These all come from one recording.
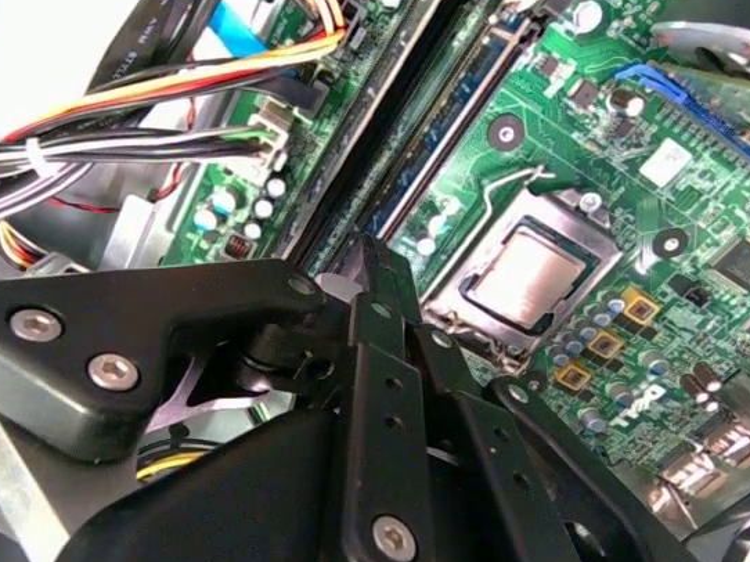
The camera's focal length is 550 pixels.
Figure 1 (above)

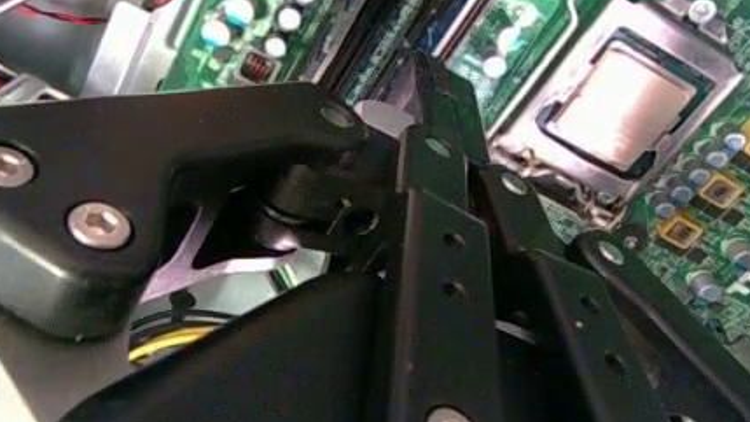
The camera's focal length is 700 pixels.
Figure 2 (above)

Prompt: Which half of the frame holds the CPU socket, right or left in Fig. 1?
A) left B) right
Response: B

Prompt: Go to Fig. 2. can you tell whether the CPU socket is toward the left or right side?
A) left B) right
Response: B

